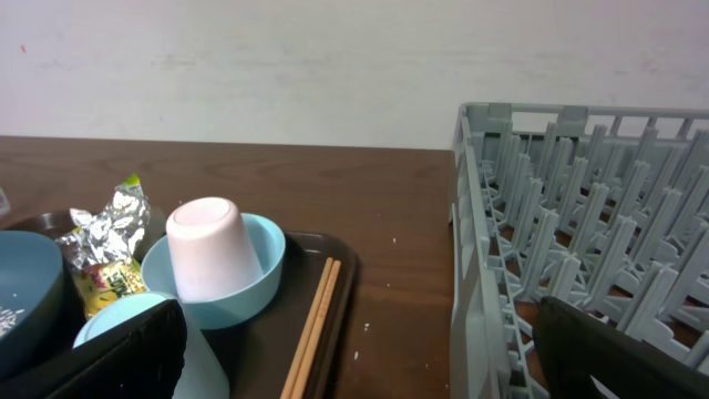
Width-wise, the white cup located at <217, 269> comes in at 61mm.
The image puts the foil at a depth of 346mm.
